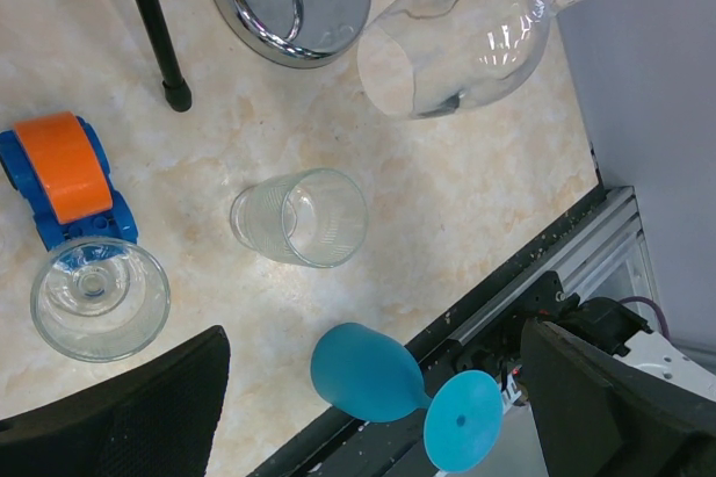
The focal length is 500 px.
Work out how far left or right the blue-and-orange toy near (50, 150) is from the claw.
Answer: left: 7.4 in
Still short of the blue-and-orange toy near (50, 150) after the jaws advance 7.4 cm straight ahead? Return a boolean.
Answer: true
